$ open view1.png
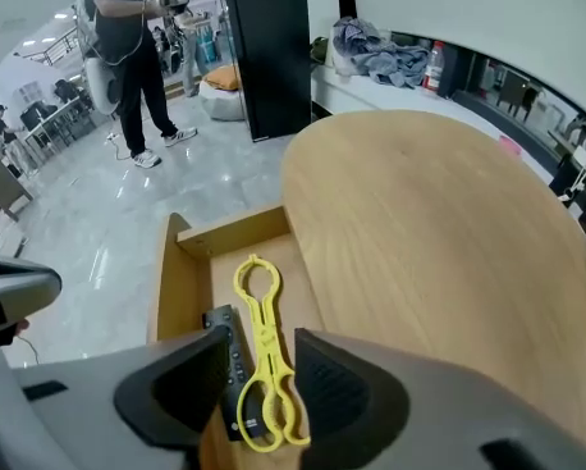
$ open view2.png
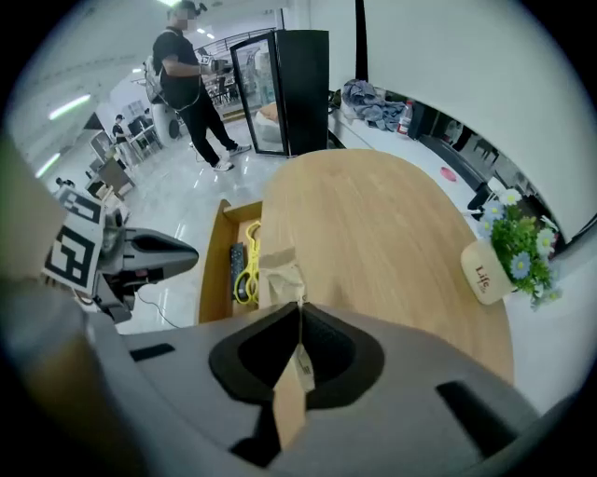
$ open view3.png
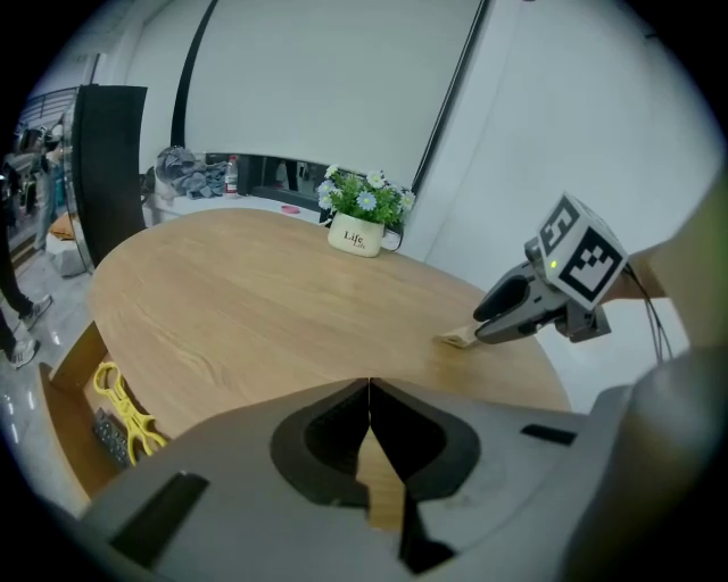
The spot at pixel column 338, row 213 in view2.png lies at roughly 0.267 m from the camera.
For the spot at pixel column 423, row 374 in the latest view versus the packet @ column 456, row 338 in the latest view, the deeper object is the packet @ column 456, row 338 in the latest view.
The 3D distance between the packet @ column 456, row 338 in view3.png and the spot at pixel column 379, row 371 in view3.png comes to 0.121 m.
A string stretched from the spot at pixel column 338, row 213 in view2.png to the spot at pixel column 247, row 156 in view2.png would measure 1.519 m.
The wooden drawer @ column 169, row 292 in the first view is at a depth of 0.183 m.
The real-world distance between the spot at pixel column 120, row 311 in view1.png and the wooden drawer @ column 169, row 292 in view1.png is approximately 0.646 m.
